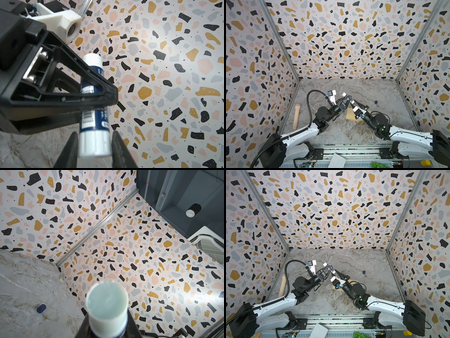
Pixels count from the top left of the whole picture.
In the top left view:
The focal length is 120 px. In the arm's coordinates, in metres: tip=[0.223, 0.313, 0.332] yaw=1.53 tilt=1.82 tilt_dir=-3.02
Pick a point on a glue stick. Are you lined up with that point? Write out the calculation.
Glue stick: pixel (94, 123)
Spot straight below the gripper: (93, 137)
Gap right in the picture ~ -0.005 m
Gap up in the picture ~ 0.000 m
Picture right, in the arm's axes = (cos(yaw), sin(yaw)) = (cos(1.53), sin(1.53)) = (0.041, 0.999)
Picture up, in the arm's axes = (-sin(yaw), cos(yaw)) = (-0.999, 0.041)
Move = gap right * picture right + gap up * picture up = -0.005 * (0.041, 0.999) + 0.000 * (-0.999, 0.041) = (0.000, -0.005) m
Goal = tip + move = (0.223, 0.313) + (0.000, -0.005) = (0.223, 0.308) m
Length of the move = sqrt(0.000**2 + (-0.005)**2) = 0.005 m
Lined up (within 0.02 m)? 0.005 < 0.02, so yes
